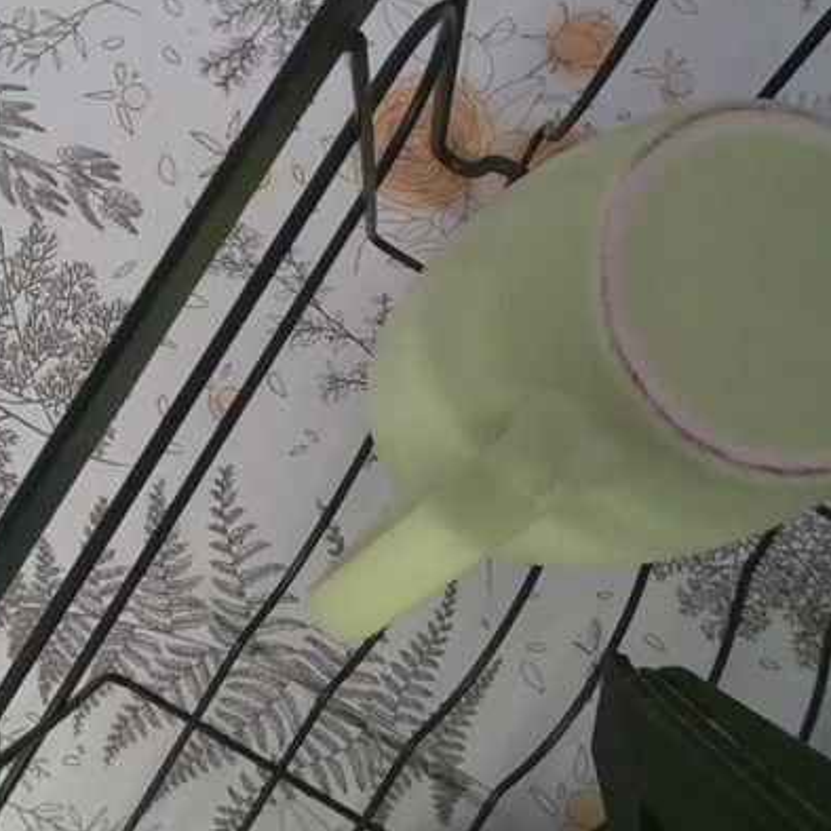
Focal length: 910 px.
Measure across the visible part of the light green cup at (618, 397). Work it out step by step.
Physical size ~ 6.9 cm
Opposite edges: (557, 158), (660, 558)
Size in the image = sqrt((660 - 557)**2 + (558 - 158)**2) = 413 px
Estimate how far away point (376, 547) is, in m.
0.16
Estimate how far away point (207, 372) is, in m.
0.26
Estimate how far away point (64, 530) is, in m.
0.27
